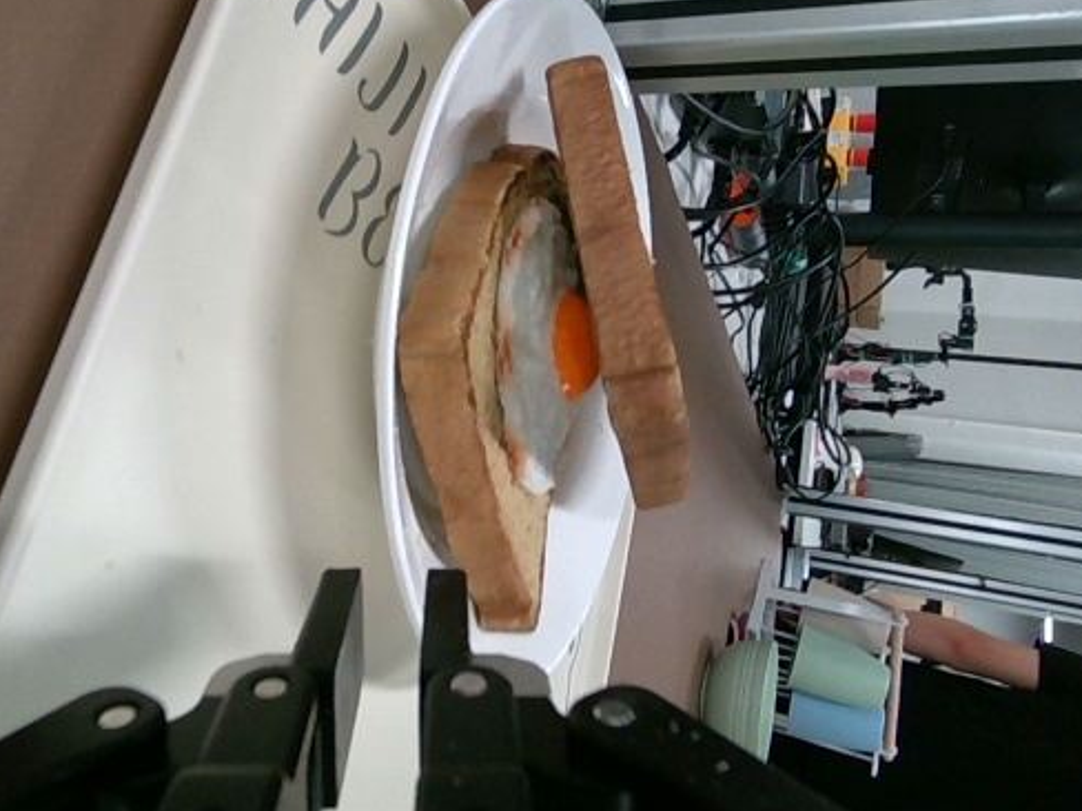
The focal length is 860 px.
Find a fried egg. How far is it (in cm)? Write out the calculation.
Location: (564, 348)
Edges: (547, 202), (547, 488)
Apparent size = 488 - 202 = 286 px
True size ~ 8.7 cm
Depth = focal length * true size / apparent size = 860 * 8.7 / 286 = 26.2 cm
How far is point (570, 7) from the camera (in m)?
0.290
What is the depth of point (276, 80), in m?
0.202
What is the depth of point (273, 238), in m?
0.205
